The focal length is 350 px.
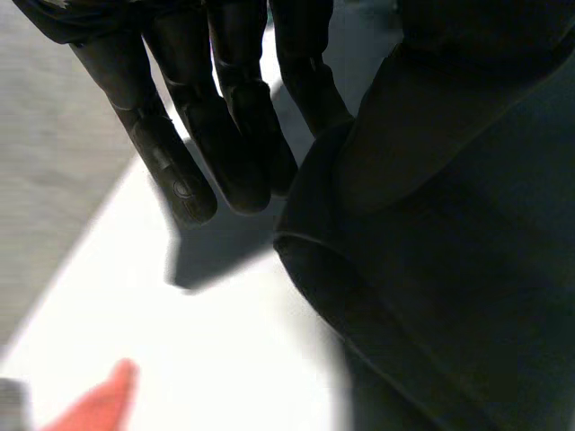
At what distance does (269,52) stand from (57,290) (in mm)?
545

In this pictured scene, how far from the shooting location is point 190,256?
39.9 centimetres

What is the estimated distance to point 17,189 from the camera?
0.610m

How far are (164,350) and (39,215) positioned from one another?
0.465 meters

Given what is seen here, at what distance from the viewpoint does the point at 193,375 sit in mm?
303

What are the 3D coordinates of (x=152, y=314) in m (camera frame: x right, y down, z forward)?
(-0.148, 0.104, 0.381)

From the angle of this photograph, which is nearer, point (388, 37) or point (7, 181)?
point (388, 37)

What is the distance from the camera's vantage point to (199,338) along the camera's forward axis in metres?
0.322

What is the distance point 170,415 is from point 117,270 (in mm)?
261

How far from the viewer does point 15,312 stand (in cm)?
61.5

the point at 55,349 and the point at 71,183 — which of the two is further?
the point at 71,183

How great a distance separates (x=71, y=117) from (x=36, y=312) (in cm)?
36.4

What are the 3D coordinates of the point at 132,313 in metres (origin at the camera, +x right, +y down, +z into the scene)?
(-0.180, 0.110, 0.405)

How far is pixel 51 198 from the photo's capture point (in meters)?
0.646

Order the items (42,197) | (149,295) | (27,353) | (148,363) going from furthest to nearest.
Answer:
(42,197), (27,353), (149,295), (148,363)

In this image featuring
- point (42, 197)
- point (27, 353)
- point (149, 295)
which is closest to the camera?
point (149, 295)

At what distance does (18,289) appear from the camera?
2.024ft

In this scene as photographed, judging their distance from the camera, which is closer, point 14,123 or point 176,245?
point 176,245

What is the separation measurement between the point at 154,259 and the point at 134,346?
0.362 ft

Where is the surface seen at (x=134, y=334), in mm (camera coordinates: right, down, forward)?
(-168, 126, 382)

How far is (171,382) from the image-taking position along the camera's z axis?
0.311 m

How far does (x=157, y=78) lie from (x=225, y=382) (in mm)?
702

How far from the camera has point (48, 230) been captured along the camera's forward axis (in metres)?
0.646
